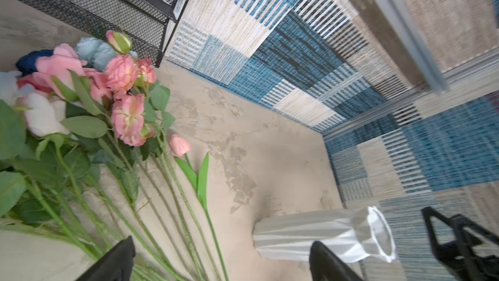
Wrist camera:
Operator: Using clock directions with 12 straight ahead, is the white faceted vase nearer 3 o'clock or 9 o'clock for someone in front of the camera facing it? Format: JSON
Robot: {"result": "9 o'clock"}
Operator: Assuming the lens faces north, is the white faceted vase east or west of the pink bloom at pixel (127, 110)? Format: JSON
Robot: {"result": "east"}
